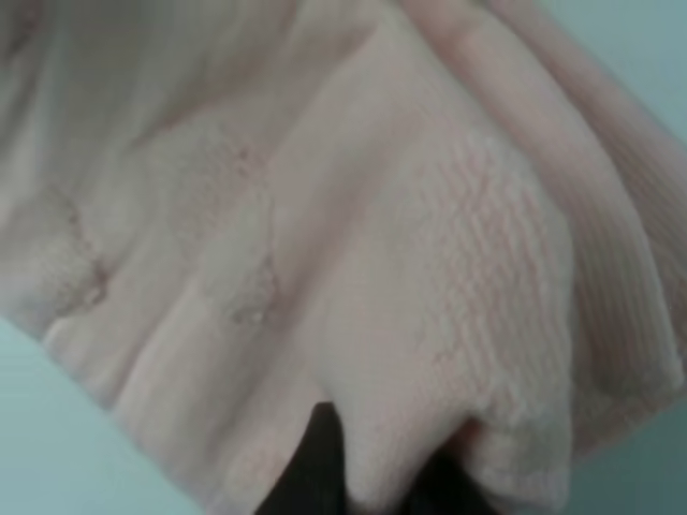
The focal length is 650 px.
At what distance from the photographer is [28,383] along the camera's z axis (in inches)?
6.74

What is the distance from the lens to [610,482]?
139mm

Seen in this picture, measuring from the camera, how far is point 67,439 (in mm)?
173

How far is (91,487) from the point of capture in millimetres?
175

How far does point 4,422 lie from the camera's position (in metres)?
0.176

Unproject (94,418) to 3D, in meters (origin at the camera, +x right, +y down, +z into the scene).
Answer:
(-0.064, 0.041, 0.169)

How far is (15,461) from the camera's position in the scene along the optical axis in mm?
179

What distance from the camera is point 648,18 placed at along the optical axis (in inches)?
4.58

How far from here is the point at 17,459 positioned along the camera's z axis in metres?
0.179

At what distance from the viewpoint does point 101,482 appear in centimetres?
17.4

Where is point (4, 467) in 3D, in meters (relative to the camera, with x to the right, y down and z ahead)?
(-0.094, 0.057, 0.181)

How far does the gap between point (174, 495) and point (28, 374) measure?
4.9 centimetres

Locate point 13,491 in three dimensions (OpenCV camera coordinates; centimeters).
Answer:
(-9.2, 6.4, 18.3)
